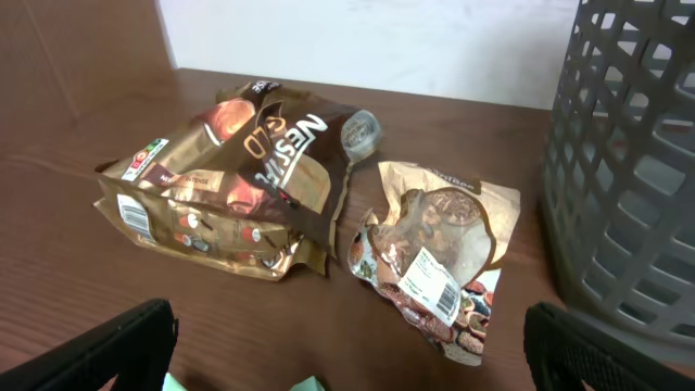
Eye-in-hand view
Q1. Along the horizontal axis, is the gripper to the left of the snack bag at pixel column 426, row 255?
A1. yes

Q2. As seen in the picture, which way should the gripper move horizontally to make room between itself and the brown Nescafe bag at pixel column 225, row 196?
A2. right

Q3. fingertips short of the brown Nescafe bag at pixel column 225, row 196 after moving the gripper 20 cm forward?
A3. no

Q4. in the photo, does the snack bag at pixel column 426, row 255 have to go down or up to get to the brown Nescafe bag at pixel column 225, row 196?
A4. up

